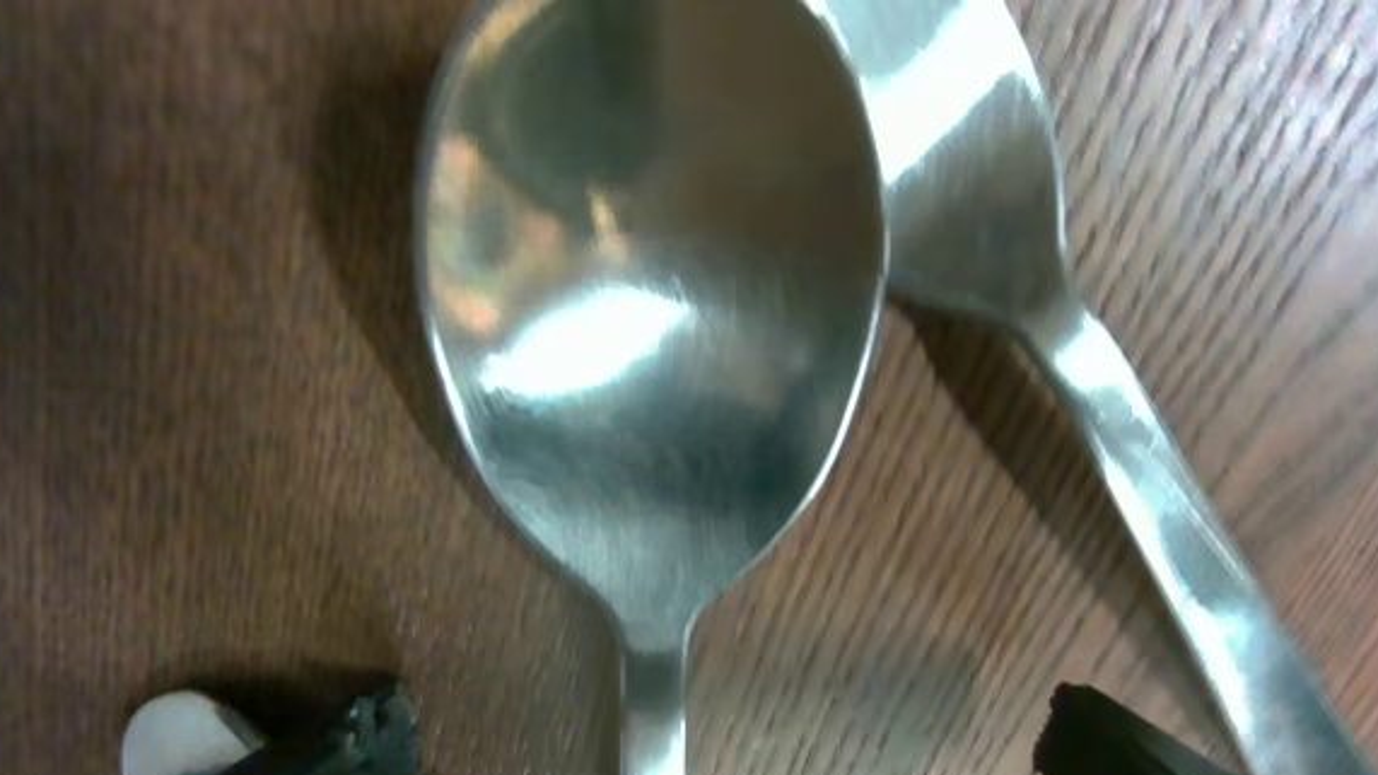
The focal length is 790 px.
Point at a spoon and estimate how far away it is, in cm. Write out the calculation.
Location: (652, 225)
Endpoints: (462, 434), (841, 434)
Span in the image = 841 - 462 = 379 px
True span: about 3.9 cm
Depth = focal length * true span / span in the image = 790 * 3.9 / 379 = 8.1 cm
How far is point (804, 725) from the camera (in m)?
0.10
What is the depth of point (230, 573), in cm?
8.7
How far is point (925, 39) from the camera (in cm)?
7.3
